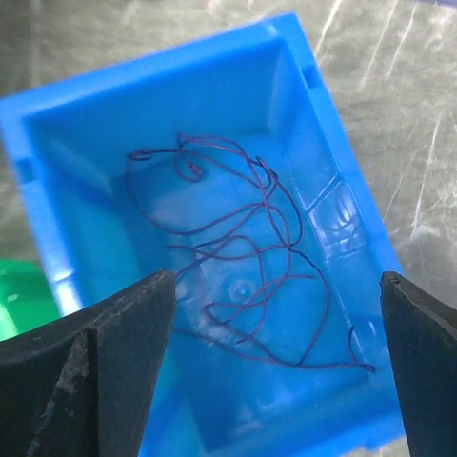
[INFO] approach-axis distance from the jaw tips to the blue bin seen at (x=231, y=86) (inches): 5
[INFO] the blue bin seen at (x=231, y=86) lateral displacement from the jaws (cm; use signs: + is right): -3
